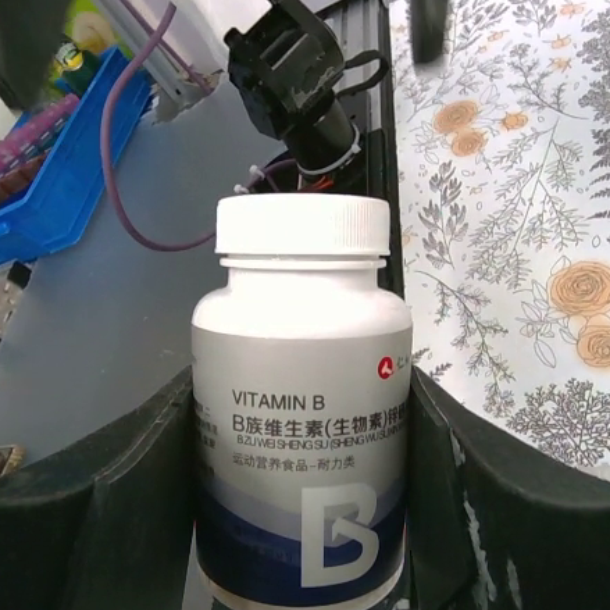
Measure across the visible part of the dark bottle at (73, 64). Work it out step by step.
Physical size ≈ 5.0 cm
Edge pixels: (64, 79), (83, 50)
Size in pixels = √((83 - 64)² + (79 - 50)²) = 35 px
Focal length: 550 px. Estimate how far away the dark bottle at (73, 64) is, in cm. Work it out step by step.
Depth = focal length · physical size / size in pixels = 550 · 5.0 / 35 = 78.6 cm
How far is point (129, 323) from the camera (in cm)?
54.3
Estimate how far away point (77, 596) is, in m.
0.066
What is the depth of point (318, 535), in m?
0.107
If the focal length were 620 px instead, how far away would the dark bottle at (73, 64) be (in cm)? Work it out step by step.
Depth = focal length · physical size / size in pixels = 620 · 5.0 / 35 = 88.6 cm
